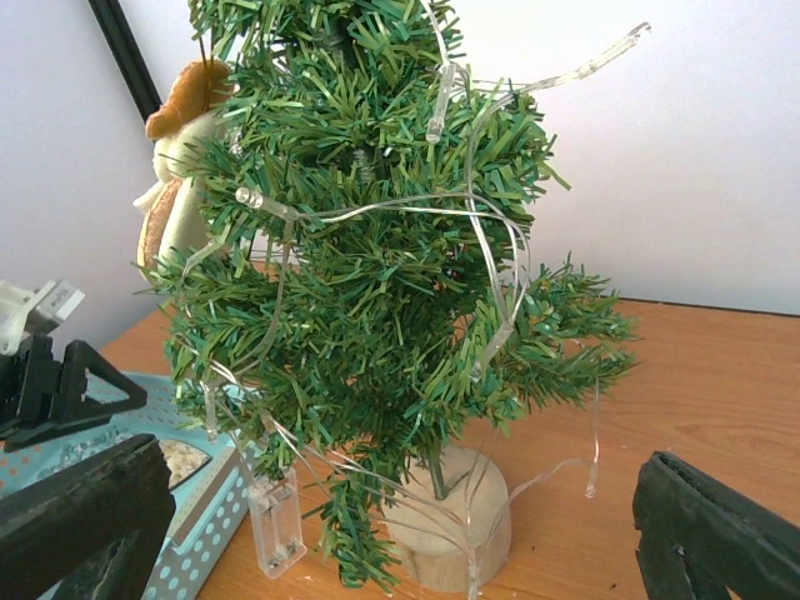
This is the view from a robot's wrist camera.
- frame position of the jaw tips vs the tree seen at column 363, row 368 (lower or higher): Lower.
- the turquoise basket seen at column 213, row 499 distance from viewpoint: 15.1 inches.
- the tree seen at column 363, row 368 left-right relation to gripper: Left.
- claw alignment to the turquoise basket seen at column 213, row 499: Left 6.0 inches, down 9.7 inches.
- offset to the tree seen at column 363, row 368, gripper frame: Left 0.8 inches, down 2.7 inches, forward 5.0 inches.
